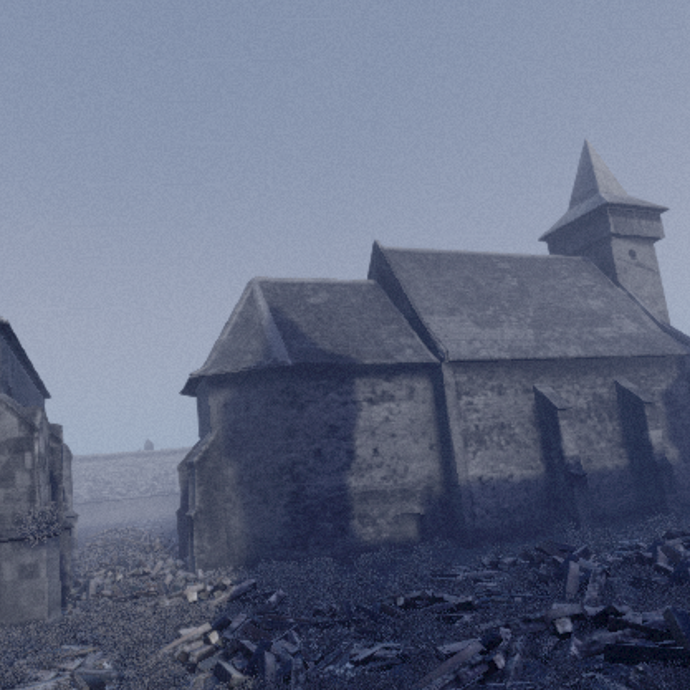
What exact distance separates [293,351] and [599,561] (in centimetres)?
1111

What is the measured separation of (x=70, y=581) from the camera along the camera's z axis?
13.7 meters

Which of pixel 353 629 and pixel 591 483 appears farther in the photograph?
pixel 591 483

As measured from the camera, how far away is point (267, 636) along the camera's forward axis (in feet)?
28.6

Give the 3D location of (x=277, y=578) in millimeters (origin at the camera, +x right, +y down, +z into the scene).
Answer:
(-1855, 6399, 13767)

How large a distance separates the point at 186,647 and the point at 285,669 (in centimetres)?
234

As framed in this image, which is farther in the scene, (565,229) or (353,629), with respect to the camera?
(565,229)

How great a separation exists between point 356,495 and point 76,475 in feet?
186

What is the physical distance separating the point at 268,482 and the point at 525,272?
17.2 meters

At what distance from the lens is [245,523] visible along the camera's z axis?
18.1m

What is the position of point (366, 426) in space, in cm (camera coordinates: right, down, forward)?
(72, 306, 1955)

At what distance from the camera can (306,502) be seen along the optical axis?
58.4ft

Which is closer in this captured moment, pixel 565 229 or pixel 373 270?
pixel 373 270

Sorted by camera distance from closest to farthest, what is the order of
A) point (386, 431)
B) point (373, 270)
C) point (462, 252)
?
1. point (386, 431)
2. point (373, 270)
3. point (462, 252)

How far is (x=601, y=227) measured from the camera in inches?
1184

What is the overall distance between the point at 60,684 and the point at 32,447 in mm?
5957

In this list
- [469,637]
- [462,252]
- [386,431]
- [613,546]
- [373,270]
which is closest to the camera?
[469,637]

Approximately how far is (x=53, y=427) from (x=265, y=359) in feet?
24.1

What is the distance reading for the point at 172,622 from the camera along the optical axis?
9.84m

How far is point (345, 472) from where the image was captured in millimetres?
18693

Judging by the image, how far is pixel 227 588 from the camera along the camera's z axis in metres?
12.6

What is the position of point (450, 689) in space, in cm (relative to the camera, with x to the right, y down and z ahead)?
(132, 432, 645)

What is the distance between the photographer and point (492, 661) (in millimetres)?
6893
